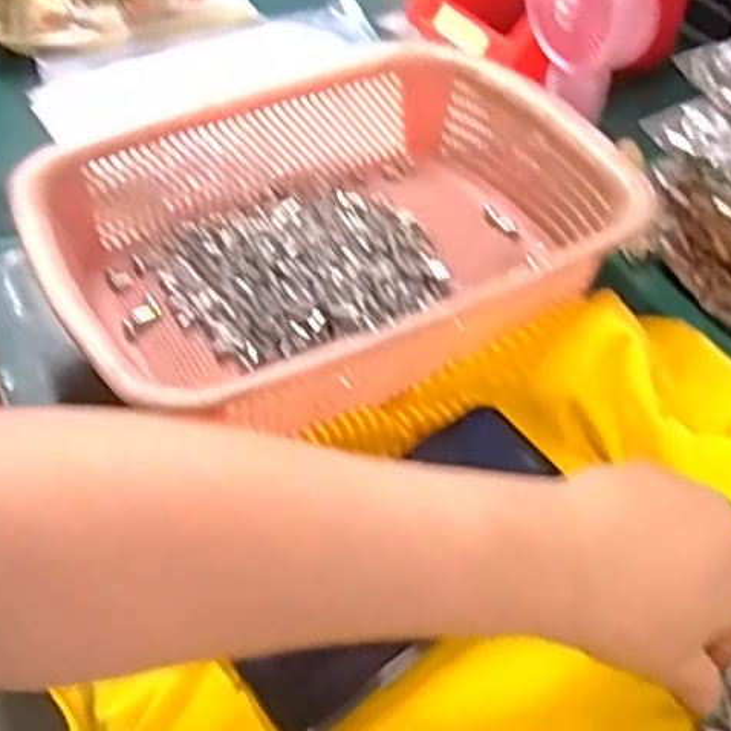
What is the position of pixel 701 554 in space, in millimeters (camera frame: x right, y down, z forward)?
(109, 62, 299)

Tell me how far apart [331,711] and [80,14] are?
0.595 metres

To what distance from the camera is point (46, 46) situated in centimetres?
69.3

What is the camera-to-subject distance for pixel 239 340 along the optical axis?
1.522 ft

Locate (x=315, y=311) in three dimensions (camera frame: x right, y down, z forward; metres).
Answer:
(-0.026, -0.028, 0.469)

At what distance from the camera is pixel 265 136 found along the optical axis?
0.547 metres

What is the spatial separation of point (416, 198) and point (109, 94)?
0.279 m

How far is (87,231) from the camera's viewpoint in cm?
50.1

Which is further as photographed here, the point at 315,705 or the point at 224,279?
the point at 224,279

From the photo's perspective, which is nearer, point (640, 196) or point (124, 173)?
point (640, 196)

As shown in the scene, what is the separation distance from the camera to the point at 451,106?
565 millimetres

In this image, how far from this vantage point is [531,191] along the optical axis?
1.784ft

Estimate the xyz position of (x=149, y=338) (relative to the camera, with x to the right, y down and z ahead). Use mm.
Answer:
(-116, -14, 481)

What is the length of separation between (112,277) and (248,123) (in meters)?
0.123

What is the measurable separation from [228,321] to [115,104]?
0.311 meters

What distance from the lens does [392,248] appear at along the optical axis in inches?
20.20

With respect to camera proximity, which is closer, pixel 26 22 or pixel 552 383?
pixel 552 383

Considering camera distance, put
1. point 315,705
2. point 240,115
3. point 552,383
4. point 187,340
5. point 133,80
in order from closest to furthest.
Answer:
point 315,705 → point 552,383 → point 187,340 → point 240,115 → point 133,80

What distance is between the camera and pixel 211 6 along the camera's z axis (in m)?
0.713

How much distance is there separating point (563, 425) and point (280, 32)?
1.425 feet

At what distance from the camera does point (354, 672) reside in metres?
0.346

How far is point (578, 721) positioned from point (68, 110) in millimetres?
553

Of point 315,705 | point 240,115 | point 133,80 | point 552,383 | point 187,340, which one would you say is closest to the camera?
point 315,705
